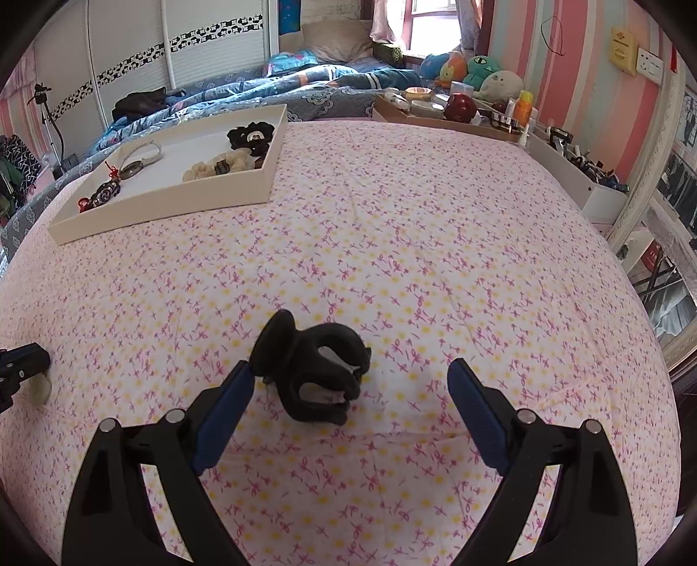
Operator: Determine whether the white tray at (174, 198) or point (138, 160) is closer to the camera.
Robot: The white tray at (174, 198)
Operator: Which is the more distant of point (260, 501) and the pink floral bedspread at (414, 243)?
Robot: The pink floral bedspread at (414, 243)
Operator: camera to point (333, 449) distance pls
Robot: 11.0 centimetres
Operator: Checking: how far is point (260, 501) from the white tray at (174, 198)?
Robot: 24.3 centimetres
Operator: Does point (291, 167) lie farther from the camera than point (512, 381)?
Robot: Yes
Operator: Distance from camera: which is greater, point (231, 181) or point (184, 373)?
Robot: Point (231, 181)
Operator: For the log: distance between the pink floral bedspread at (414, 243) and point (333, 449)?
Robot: 15.1 centimetres
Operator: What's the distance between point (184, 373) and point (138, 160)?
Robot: 37.3 centimetres
